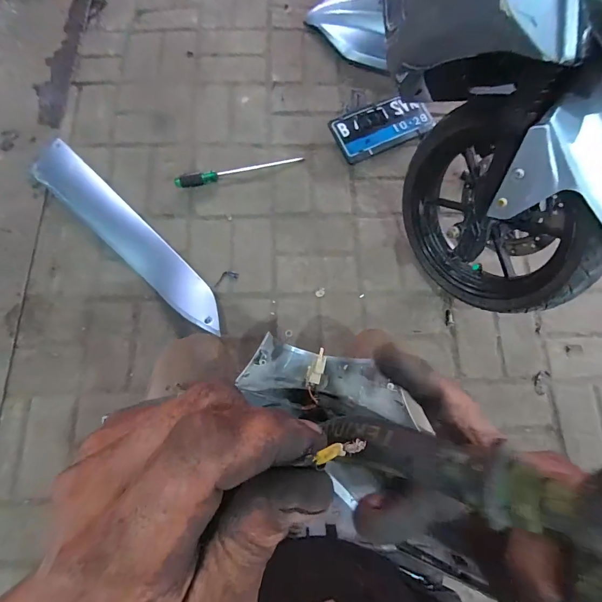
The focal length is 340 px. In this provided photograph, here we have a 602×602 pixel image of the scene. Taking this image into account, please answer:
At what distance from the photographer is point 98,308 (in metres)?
0.821

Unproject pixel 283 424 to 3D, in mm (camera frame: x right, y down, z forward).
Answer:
(-5, 35, 98)

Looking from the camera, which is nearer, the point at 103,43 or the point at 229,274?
the point at 229,274

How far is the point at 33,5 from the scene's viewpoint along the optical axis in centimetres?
109.8

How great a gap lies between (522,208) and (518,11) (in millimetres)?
263

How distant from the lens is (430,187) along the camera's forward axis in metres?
0.743

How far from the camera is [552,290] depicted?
0.591 metres

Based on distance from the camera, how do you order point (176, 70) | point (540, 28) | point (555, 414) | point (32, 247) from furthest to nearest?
point (176, 70) → point (32, 247) → point (555, 414) → point (540, 28)

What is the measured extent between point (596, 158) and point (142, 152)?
0.964 m

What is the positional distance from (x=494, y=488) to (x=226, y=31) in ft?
4.365

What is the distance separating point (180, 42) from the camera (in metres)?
1.044

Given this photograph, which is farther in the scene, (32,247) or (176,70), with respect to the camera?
(176,70)

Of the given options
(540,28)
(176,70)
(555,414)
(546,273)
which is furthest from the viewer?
(176,70)

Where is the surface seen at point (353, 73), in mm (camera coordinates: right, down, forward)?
(156, -683, 1036)

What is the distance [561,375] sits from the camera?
2.646 ft

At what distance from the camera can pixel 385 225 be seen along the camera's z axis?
0.887 meters

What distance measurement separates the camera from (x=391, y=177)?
3.058ft

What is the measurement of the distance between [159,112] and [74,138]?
0.804 feet

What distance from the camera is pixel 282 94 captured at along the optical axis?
99.5 centimetres

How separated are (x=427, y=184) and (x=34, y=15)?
1.318m

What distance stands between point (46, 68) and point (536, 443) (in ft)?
5.392

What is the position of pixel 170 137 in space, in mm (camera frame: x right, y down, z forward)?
(-353, -441, 931)
